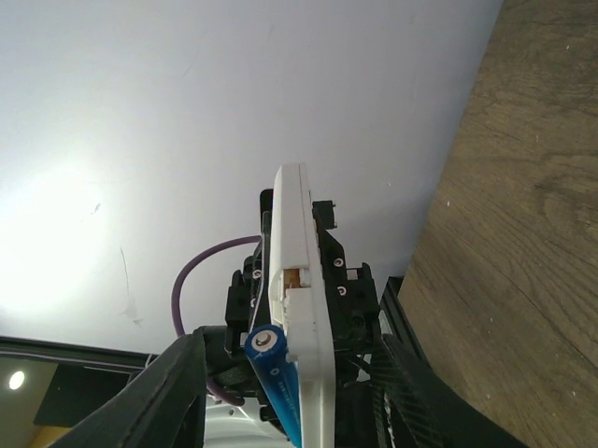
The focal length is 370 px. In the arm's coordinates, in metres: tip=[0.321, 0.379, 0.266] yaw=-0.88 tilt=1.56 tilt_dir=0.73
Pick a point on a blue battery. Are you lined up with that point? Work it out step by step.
Blue battery: pixel (266, 349)
Spot straight below the gripper: (303, 355)
Gap right in the image: about 0.004 m
Gap up in the image: about -0.005 m
Image right, in the arm's axes = (cos(yaw), sin(yaw)) = (cos(-0.88), sin(-0.88)) = (0.637, -0.771)
Image up, in the arm's axes = (-sin(yaw), cos(yaw)) = (0.771, 0.637)
Move = gap right * image right + gap up * image up = 0.004 * (0.637, -0.771) + (-0.005) * (0.771, 0.637) = (-0.001, -0.006) m
New position = tip + move = (0.321, 0.379) + (-0.001, -0.006) = (0.320, 0.373) m
Distance to move = sqrt((-0.001)^2 + (-0.006)^2) = 0.006 m
Lined up (within 0.02 m)? 0.006 < 0.02, so yes
